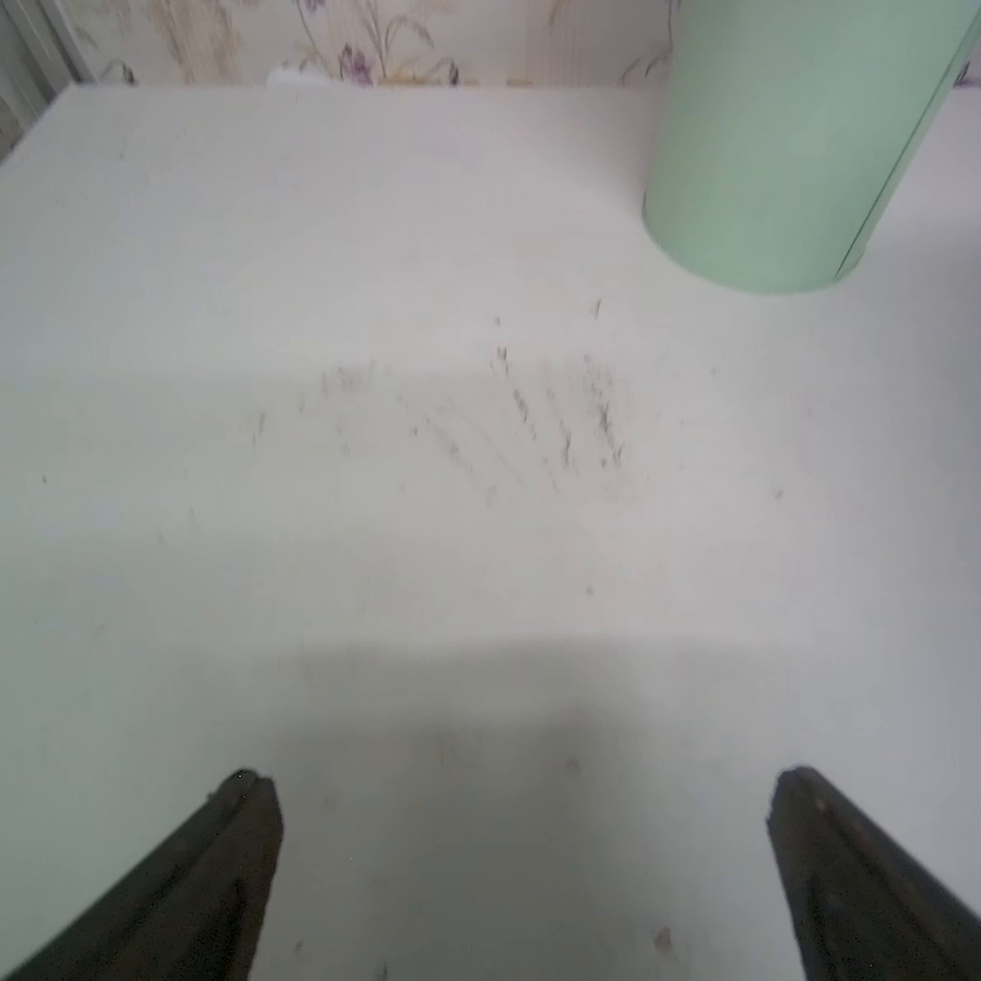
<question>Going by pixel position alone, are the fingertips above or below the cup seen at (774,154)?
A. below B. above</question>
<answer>A.</answer>
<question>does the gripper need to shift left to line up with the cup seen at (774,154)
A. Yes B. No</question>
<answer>B.</answer>
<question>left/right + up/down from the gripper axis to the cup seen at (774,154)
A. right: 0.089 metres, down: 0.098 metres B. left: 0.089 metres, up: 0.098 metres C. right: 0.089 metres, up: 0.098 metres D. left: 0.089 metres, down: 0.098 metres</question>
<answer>C.</answer>
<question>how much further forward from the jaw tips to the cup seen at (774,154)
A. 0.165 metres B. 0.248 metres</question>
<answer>A.</answer>
